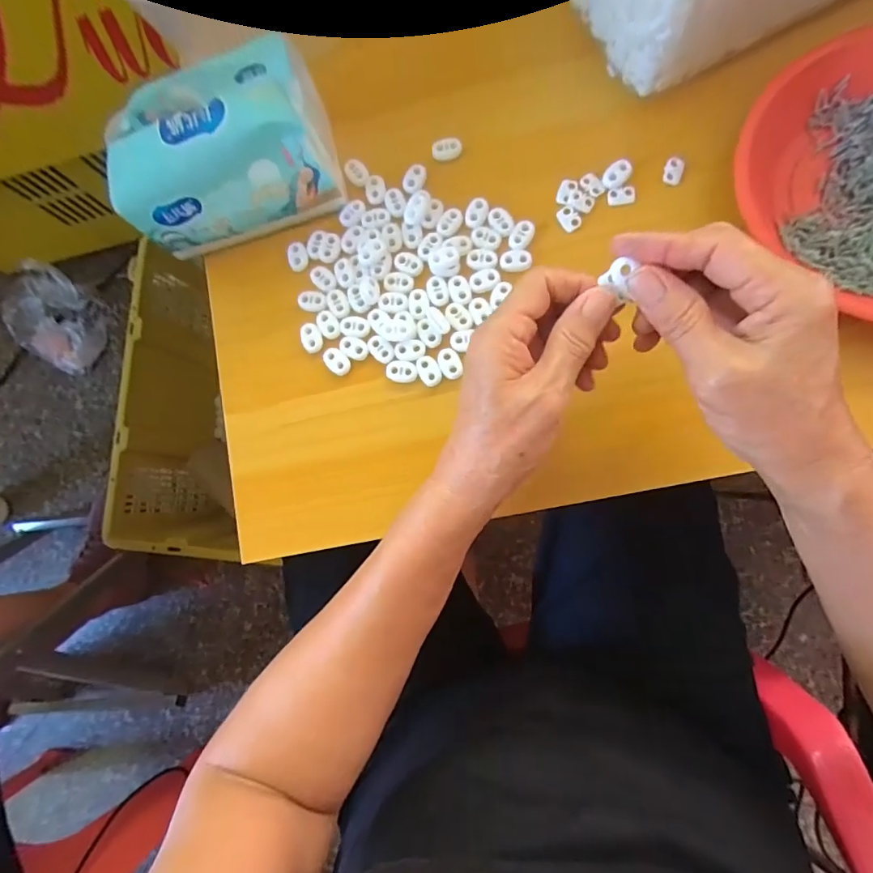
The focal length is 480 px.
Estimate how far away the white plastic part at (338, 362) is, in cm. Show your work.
Endpoints: (326, 350), (347, 373)
Real size ≈ 2.3 cm
Size in pixels = √((347 − 326)² + (373 − 350)²) = 31 px
Distance = focal length × real size / size in pixels = 480 × 2.3 / 31 = 35.6 cm
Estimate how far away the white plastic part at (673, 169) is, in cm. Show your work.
Endpoints: (673, 156), (673, 186)
Real size ≈ 2.1 cm
Size in pixels = 186 − 156 = 30 px
Distance = focal length × real size / size in pixels = 480 × 2.1 / 30 = 33.6 cm
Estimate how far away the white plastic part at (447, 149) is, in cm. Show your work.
Endpoints: (431, 149), (462, 149)
Real size ≈ 2.4 cm
Size in pixels = 462 − 431 = 31 px
Distance = focal length × real size / size in pixels = 480 × 2.4 / 31 = 37.2 cm
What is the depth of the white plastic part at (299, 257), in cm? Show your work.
Endpoints: (297, 241), (297, 272)
Real size ≈ 2.4 cm
Size in pixels = 272 − 241 = 31 px
Distance = focal length × real size / size in pixels = 480 × 2.4 / 31 = 37.2 cm
